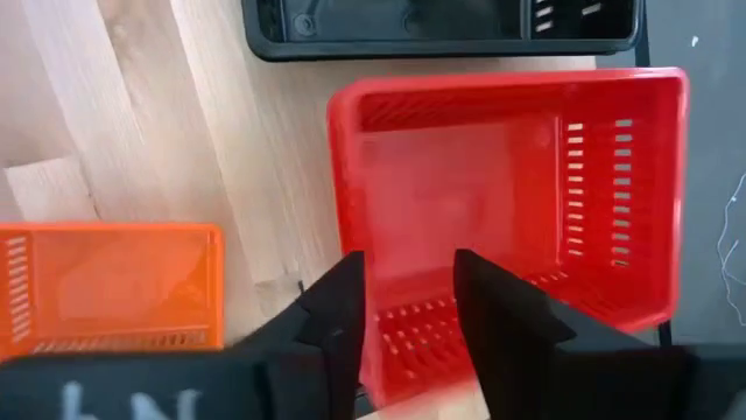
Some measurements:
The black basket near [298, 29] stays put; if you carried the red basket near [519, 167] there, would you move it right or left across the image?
left

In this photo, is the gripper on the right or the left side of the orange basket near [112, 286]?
right

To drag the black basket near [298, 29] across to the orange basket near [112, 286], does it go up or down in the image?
down

